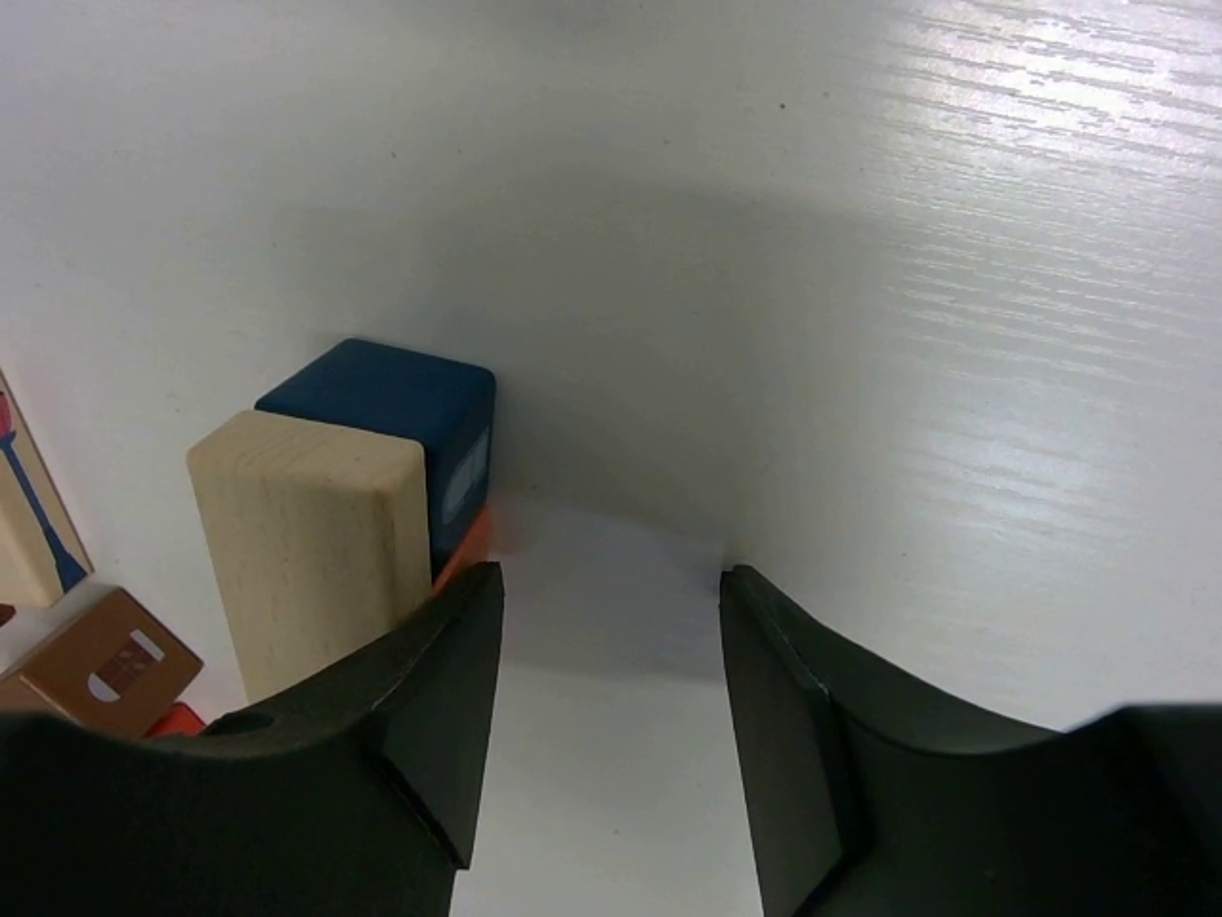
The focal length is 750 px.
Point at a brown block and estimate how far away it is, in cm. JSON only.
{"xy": [111, 669], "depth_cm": 18.1}
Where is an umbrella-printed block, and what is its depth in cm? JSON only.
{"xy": [44, 562], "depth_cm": 17.2}
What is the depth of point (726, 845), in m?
0.194
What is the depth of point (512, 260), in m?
0.127
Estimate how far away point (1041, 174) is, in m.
0.106
